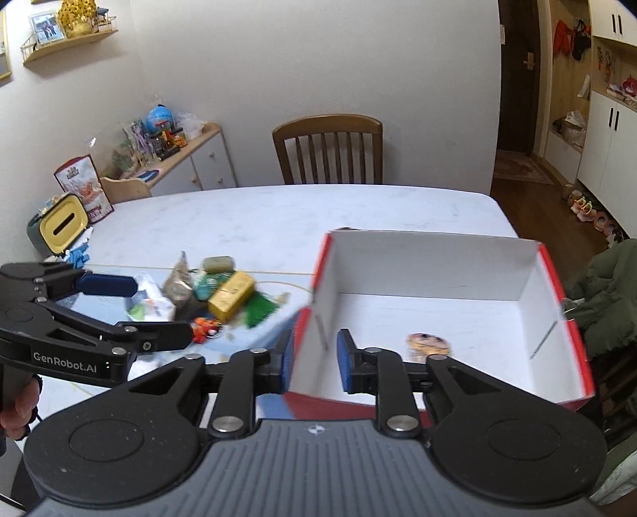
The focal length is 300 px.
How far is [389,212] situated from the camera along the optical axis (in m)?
0.563

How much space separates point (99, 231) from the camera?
2.390 ft

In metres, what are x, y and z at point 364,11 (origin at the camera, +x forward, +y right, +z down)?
(0.822, 0.186, -0.978)

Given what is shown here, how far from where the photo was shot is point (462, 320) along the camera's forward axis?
0.355 metres

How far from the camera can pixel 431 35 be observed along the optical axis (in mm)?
836

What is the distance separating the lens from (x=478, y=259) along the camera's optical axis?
1.089 feet

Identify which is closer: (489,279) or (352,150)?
(489,279)

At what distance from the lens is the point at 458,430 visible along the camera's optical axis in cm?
5.0

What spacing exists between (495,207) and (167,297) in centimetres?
63.1

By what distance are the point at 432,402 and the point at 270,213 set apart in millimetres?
581

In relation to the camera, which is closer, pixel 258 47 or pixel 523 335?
pixel 523 335

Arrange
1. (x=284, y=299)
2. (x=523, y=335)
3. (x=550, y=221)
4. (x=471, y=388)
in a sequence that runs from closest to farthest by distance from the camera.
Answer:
(x=471, y=388)
(x=523, y=335)
(x=284, y=299)
(x=550, y=221)

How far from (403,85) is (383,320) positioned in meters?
1.053

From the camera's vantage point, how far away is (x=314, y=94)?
1099 millimetres

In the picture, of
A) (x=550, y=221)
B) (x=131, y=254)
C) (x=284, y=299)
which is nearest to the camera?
(x=284, y=299)

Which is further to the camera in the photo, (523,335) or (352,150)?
(352,150)

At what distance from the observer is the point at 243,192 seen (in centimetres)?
71.8

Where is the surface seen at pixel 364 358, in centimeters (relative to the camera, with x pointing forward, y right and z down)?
(9.7, 1.6, 3.1)

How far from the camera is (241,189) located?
72.9 centimetres

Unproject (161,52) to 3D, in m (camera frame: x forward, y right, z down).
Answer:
(0.991, -0.729, -1.007)

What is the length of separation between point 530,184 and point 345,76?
1.934m

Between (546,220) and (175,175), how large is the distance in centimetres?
220.4

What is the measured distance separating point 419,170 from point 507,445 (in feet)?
4.498
